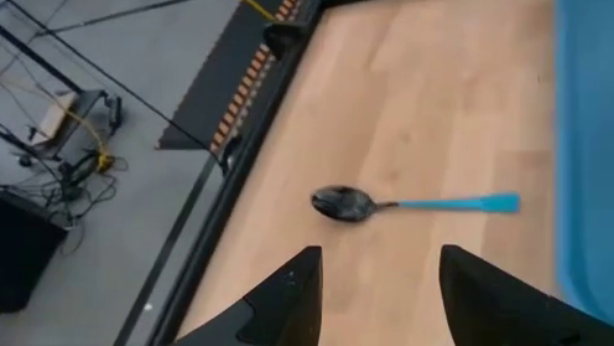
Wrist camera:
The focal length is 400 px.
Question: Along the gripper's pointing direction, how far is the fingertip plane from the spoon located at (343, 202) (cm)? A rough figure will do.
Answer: 29

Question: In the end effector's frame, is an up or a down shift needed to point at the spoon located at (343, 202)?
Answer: down

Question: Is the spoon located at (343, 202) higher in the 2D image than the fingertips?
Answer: yes

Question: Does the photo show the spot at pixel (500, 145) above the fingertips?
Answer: yes

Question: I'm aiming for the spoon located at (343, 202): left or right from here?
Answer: left

